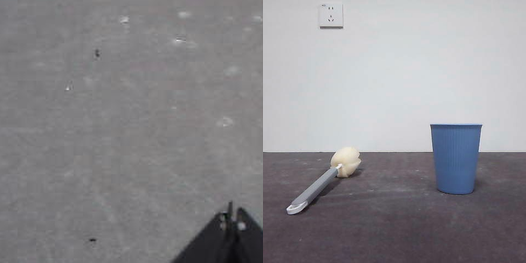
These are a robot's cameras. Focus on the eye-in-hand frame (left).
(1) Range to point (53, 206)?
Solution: It's 33.1 cm away.
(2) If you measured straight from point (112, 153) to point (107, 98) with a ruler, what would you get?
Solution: Straight line: 7.7 cm.
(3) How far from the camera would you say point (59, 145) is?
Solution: Its depth is about 38.6 cm.
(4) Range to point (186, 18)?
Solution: I'd say 56.8 cm.
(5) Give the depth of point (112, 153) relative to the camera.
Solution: Somewhere near 37.0 cm.
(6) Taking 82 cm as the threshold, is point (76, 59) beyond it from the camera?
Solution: No.
